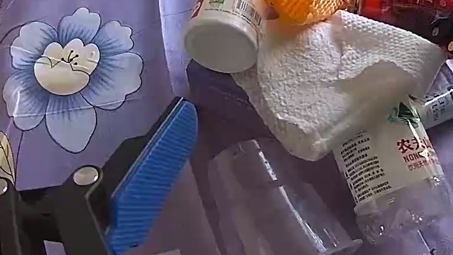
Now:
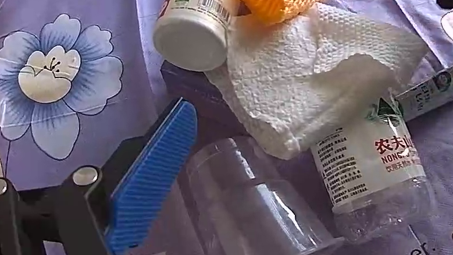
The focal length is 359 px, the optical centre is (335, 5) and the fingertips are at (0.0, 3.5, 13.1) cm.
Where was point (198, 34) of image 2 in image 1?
[232, 36]
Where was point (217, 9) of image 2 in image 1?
[251, 12]
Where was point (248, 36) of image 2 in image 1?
[276, 40]
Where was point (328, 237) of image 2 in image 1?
[347, 239]
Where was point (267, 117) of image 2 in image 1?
[294, 119]
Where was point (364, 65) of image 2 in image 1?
[387, 72]
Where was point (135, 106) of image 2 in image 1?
[153, 103]
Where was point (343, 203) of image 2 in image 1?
[367, 201]
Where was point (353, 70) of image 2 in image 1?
[376, 76]
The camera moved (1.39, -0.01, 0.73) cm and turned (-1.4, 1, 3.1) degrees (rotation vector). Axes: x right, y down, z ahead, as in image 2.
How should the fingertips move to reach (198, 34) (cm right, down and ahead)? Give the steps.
In image 1: (232, 36)
Lens distortion: too large to triangulate
Depth ≈ 18.4 cm
Right of the camera ≈ -7.4 cm
Down from the camera ≈ 1.6 cm
Offset = (right, down, depth) - fingertips = (-7.4, 1.6, 18.4) - (0.0, 3.5, 13.1) = (-7.4, -1.9, 5.3) cm
Is that point where the fingertips would close? no
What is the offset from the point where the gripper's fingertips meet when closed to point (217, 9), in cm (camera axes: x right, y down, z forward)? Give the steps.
In image 1: (251, 12)
Lens distortion: small
Corrected for the turn = (251, 12) rotated by (1.4, -1, -3.1) degrees = (245, 8)
Shift in x = 245 - 217 = 28 px
Pixels from centre = 245 - 335 = -90 px
Depth = (focal length × move right - pixels from centre × move ahead) / shift = (359 × 1.39 - (-90) × 0.73) / 28 = (499.01 - (-65.7)) / 28 = 564.71 / 28 = 20.2 cm
Right of the camera ≈ -6.9 cm
Down from the camera ≈ 0.2 cm
Offset = (right, down, depth) - fingertips = (-6.9, 0.2, 20.2) - (0.0, 3.5, 13.1) = (-6.9, -3.3, 7.1) cm
Is that point where the fingertips would close? no
